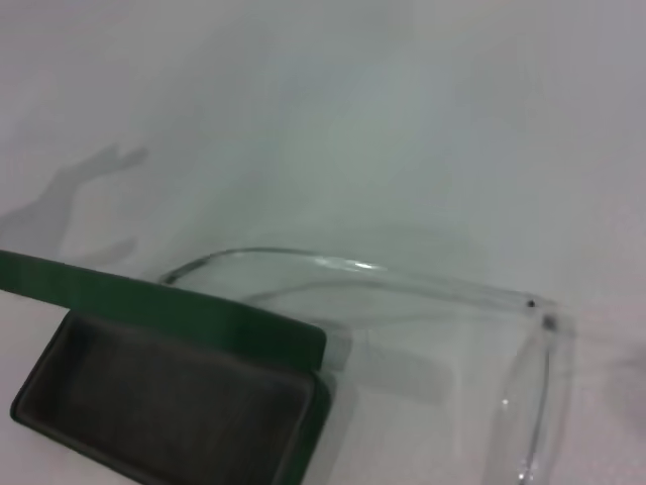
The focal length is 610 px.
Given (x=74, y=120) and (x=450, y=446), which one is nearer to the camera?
(x=450, y=446)

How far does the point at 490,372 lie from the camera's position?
0.762ft

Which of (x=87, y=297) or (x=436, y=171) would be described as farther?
(x=436, y=171)

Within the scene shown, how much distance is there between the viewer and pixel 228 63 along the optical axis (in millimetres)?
422

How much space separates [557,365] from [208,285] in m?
0.171

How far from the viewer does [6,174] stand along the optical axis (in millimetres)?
451

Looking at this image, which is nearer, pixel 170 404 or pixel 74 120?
pixel 170 404

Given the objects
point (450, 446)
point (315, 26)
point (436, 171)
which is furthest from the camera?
point (315, 26)

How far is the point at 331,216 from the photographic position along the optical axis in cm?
30.8

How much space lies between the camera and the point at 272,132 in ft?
1.190

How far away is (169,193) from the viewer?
14.44 inches

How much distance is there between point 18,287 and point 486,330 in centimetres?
19.1

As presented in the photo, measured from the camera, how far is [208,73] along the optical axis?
1.392ft

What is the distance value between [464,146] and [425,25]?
103mm

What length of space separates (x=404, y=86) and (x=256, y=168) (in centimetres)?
9.5

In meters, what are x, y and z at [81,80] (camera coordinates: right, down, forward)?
(-0.197, -0.130, 0.490)

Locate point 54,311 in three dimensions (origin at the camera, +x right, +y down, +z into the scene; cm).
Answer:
(-15.4, 3.8, 34.4)

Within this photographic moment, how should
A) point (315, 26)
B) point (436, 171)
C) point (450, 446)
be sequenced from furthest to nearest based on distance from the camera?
1. point (315, 26)
2. point (436, 171)
3. point (450, 446)

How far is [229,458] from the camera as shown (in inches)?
9.63

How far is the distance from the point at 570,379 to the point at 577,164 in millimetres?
100

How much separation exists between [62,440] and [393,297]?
0.165 meters

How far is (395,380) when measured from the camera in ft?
0.803

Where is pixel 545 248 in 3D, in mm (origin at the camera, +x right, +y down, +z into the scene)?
(89, 2, 253)
